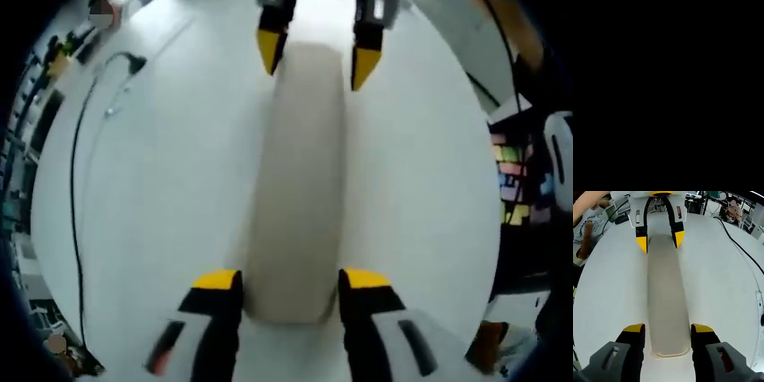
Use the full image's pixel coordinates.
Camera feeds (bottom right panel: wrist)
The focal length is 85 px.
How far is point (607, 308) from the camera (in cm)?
14.0
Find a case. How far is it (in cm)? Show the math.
Position in the image: (664, 295)
Endpoints: (647, 295), (684, 292)
Span in pixels = √((684 - 647)² + (295 - 292)²) = 37 px
Physical span ≈ 5.1 cm
Depth = focal length × physical span / span in pixels = 85 × 5.1 / 37 = 11.7 cm
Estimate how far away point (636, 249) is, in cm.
19.7
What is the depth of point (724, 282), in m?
0.159
